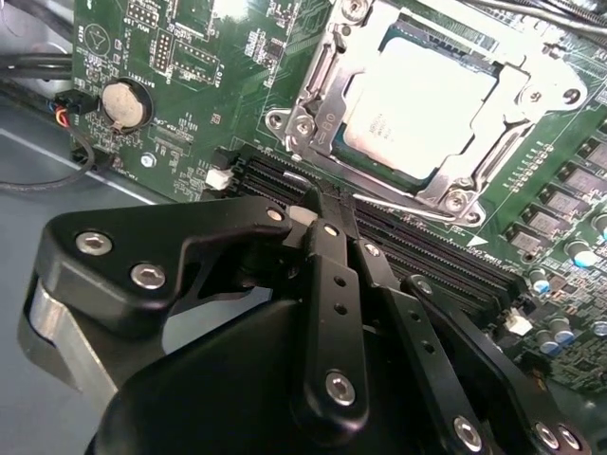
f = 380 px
Operator: How far apart, point to point, are pixel (505,196) and pixel (140,81)?
[1] 9.4 centimetres
[2] 5.4 centimetres
[3] 16.3 centimetres
Robot: 3
Operator: camera to pixel (147,193) distance pls
[1] 37.5 centimetres
[2] 19.2 centimetres
[3] 9.8 centimetres
Robot: 2
Operator: distance camera pixel (505,196)
[1] 26.7 centimetres
[2] 46.2 centimetres
[3] 15.4 centimetres
Robot: 3
Operator: From the camera, how far is pixel (270,27)?
[1] 8.6 centimetres
[2] 14.2 centimetres
Robot: 2
Operator: If I'm looking through this camera, how far away is pixel (140,81)?
[1] 8.0 centimetres
[2] 3.9 centimetres
[3] 16.5 centimetres
Robot: 3
